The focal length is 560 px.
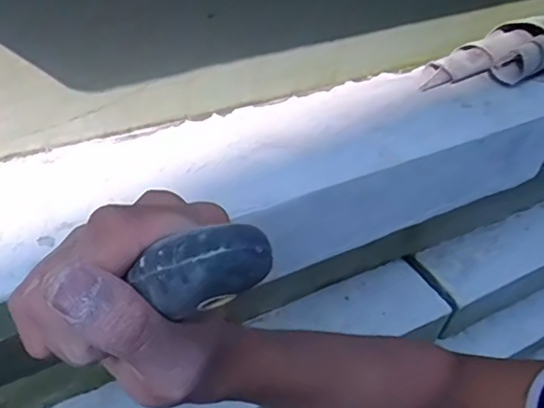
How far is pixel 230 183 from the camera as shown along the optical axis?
1.129ft

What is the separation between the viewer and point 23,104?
1.017 feet

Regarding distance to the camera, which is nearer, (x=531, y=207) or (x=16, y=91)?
(x=16, y=91)

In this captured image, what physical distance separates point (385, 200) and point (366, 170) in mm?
40

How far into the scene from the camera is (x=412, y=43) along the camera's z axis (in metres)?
0.440

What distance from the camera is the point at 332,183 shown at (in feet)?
1.158

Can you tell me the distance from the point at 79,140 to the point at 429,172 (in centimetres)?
24.1

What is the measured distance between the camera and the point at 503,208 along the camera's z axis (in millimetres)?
754

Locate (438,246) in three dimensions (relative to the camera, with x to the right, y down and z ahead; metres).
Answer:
(0.208, 0.054, 0.715)

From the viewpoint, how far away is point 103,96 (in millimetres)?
336

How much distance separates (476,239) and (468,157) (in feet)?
1.119

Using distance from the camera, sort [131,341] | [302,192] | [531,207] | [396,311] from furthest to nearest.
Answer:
[531,207], [396,311], [302,192], [131,341]

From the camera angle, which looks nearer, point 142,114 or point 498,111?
point 142,114

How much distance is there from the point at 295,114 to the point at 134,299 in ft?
0.846

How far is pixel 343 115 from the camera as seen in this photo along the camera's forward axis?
408mm

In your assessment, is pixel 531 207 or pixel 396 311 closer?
pixel 396 311

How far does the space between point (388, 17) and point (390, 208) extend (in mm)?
448

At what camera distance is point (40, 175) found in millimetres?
325

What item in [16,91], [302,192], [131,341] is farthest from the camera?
[302,192]

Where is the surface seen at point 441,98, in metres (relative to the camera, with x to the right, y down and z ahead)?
(0.126, -0.078, 0.435)

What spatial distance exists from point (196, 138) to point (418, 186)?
163mm

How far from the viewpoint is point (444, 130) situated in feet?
1.372

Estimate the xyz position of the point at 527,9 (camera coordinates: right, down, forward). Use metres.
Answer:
(0.200, -0.152, 0.468)
